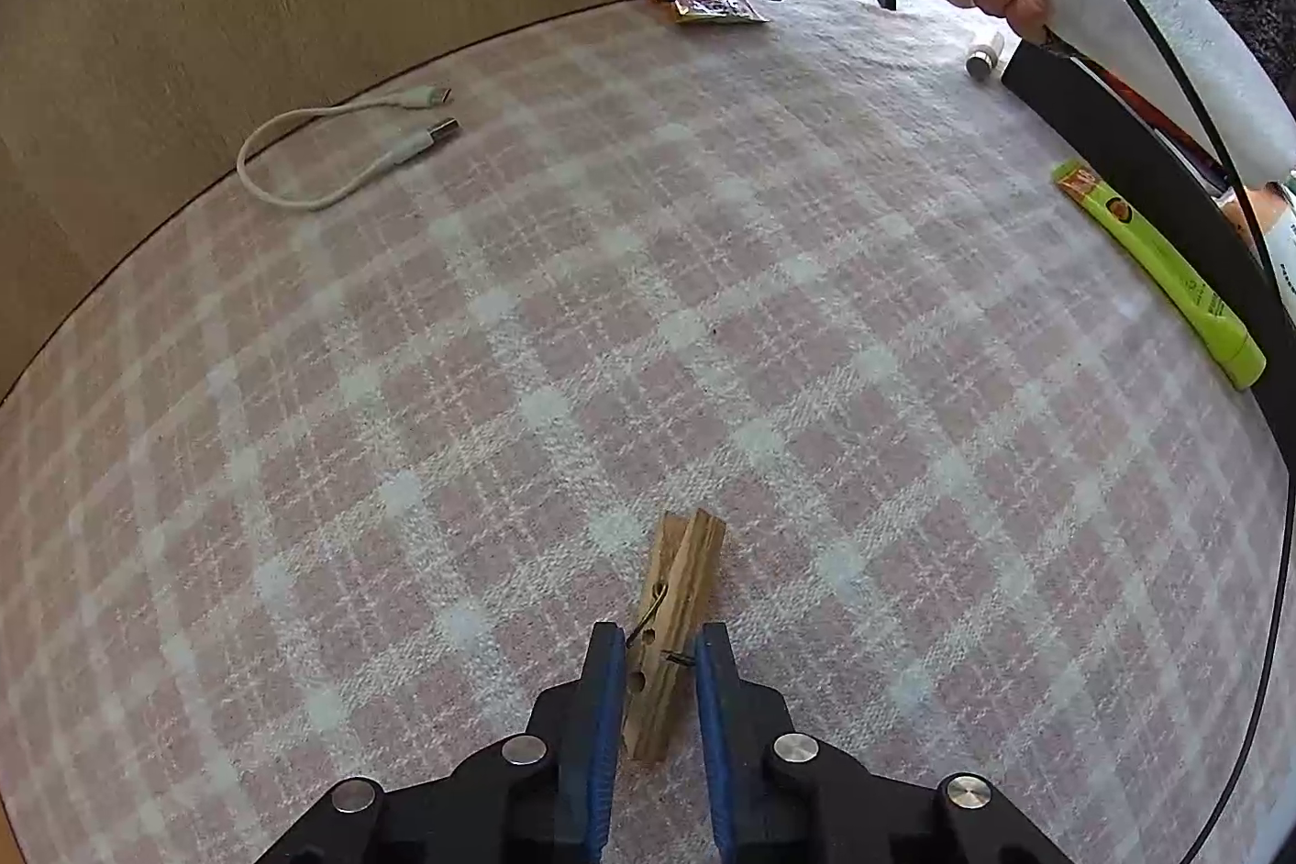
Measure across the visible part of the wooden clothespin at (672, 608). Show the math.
Physical size ≈ 6.3 cm
Edges: (638, 761), (693, 516)
Size in pixels = √((693 - 638)² + (761 - 516)²) = 251 px
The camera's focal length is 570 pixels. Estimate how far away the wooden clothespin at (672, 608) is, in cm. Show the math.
Depth = focal length · physical size / size in pixels = 570 · 6.3 / 251 = 14.3 cm
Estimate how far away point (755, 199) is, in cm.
19.6
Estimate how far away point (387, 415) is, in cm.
16.5
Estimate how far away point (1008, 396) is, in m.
0.176
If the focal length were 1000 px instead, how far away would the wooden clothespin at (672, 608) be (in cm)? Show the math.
Depth = focal length · physical size / size in pixels = 1000 · 6.3 / 251 = 25.1 cm
